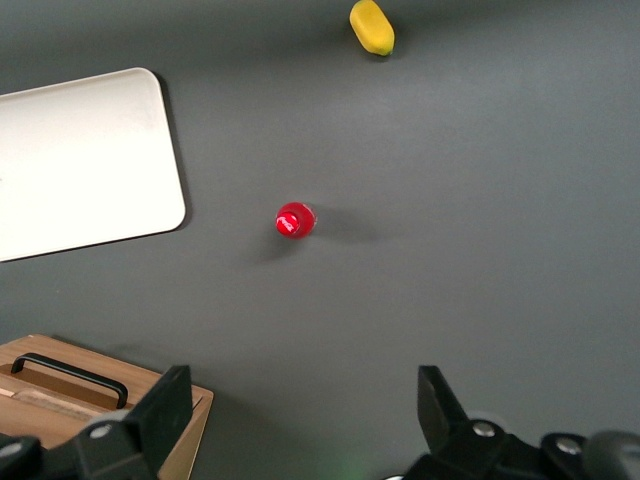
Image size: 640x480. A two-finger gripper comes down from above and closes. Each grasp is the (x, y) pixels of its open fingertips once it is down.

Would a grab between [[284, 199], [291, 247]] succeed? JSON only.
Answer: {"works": true}

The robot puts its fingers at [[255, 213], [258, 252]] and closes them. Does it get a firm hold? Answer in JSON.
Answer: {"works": false, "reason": "misses"}

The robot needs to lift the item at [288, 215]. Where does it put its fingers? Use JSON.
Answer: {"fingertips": [[270, 220], [313, 222]]}

